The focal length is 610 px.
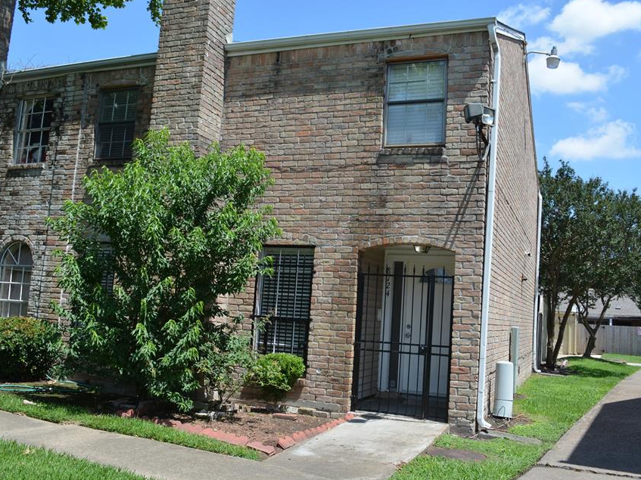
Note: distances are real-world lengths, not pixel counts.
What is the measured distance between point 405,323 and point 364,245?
2.44 metres

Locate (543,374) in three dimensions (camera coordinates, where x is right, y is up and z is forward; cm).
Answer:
(669, -403, 1836)

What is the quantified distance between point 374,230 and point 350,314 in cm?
135

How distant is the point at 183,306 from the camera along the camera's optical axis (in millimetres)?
8335

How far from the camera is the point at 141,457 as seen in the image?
6.38 m

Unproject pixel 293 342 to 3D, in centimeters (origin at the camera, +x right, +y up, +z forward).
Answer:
(-44, -164, 980)

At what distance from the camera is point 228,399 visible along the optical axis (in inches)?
382

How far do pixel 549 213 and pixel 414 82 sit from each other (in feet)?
48.1

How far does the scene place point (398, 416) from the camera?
9238 millimetres

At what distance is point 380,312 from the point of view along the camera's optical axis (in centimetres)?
1076

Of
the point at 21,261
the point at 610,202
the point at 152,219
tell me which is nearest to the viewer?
the point at 152,219

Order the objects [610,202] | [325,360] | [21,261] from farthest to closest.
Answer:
[610,202]
[21,261]
[325,360]

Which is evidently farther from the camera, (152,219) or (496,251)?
(496,251)

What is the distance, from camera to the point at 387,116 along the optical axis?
32.1 feet

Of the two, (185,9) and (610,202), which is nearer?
(185,9)

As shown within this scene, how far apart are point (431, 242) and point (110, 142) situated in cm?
651

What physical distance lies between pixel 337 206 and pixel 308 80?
2.25 m

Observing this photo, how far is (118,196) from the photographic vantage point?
8.16 metres

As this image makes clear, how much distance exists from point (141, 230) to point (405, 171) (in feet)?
13.2

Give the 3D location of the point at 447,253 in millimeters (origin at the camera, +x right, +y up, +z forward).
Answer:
(2299, -246, 11068)

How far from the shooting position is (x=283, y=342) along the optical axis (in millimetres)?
9875

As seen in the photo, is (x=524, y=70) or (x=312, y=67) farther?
(x=524, y=70)

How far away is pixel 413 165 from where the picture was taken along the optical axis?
939 centimetres
